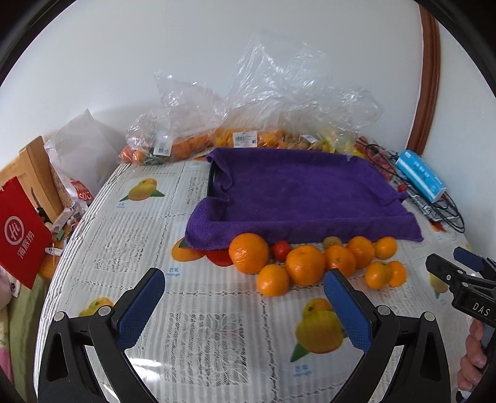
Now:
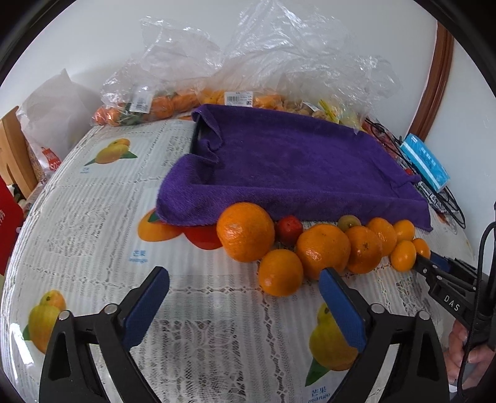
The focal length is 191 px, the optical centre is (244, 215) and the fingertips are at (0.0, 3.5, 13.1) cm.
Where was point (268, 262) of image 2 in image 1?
[263, 273]
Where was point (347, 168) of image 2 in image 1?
[339, 194]
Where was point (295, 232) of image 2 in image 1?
[285, 252]
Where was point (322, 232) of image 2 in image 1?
[302, 251]
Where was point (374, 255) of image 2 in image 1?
[345, 267]
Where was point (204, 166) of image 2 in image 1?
[219, 204]
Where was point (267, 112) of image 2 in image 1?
[269, 151]
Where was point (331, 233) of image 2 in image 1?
[308, 252]
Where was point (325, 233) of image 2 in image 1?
[304, 252]
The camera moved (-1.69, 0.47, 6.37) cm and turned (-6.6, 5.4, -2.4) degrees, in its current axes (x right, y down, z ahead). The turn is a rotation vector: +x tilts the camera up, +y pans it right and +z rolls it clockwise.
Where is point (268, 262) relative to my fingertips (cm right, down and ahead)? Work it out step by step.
In image 1: (263, 273)
Lens distortion: small
Corrected for the turn = (263, 273) rotated by (6.6, -5.4, 2.4) degrees = (243, 250)
Parallax in x = 243 - 268 = -25 px
Pixels from centre = 243 - 244 = -1 px
Depth = (focal length × move right - pixels from centre × move ahead) / parallax = (191 × (-1.69) - (-1) × 6.37) / (-25) = (-322.79 - (-6.37)) / (-25) = -316.42 / (-25) = 12.7 cm
Right of the camera = (x - centre x) × depth / focal length = (268 - 244) × 12.7 / 191 = 1.6 cm
Down from the camera = (y - centre y) × depth / focal length = (262 - 215) × 12.7 / 191 = 3.1 cm
Offset = (right, down, depth) - fingertips = (1.6, 3.1, 12.7) - (0.0, 3.5, 13.1) = (1.6, -0.4, -0.4) cm
Would the fingertips close on that exact spot? yes
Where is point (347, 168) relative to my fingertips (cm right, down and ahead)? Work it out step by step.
In image 1: (339, 194)
Lens distortion: too large to triangulate
Depth by eye ≈ 25.9 cm
Right of the camera ≈ 16.0 cm
Down from the camera ≈ -7.2 cm
Offset = (right, down, depth) - fingertips = (16.0, -7.2, 25.9) - (0.0, 3.5, 13.1) = (16.0, -10.7, 12.8) cm
Would the fingertips close on that exact spot? no
